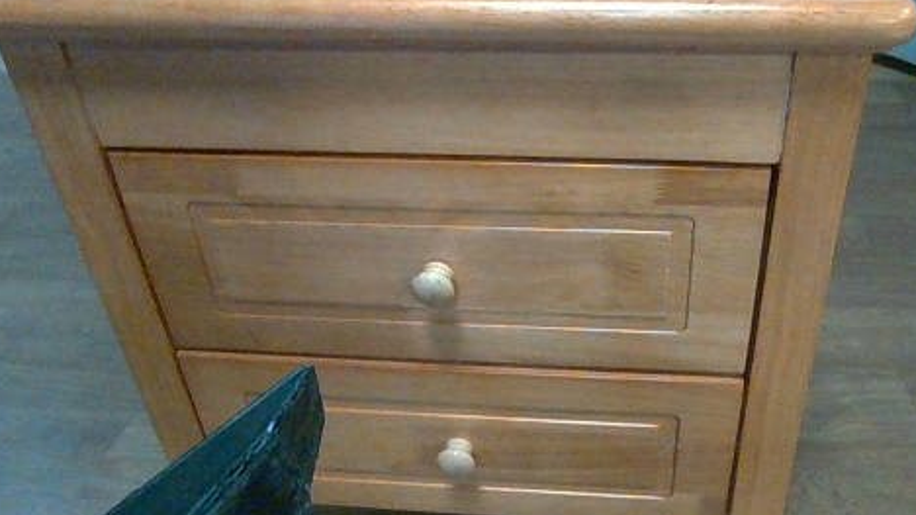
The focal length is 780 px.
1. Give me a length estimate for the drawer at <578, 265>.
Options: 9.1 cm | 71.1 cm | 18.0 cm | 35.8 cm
35.8 cm
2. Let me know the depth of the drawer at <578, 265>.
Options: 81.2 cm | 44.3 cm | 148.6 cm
44.3 cm
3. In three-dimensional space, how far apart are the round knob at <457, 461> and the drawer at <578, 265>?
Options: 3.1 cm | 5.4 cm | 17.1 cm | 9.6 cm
17.1 cm
